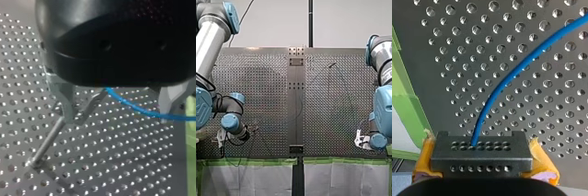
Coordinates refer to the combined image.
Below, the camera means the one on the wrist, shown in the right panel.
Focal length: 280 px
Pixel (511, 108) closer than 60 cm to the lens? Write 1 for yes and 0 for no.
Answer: 1
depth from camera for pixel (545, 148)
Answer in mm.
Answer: Roughly 341 mm.
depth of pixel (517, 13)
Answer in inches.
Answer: Roughly 9.2 in from the viewpoint.
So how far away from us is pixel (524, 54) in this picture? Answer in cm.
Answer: 25.9 cm or so.
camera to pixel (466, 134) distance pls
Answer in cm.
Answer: Close to 36.5 cm.
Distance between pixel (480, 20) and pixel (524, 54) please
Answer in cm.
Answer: 5.1 cm
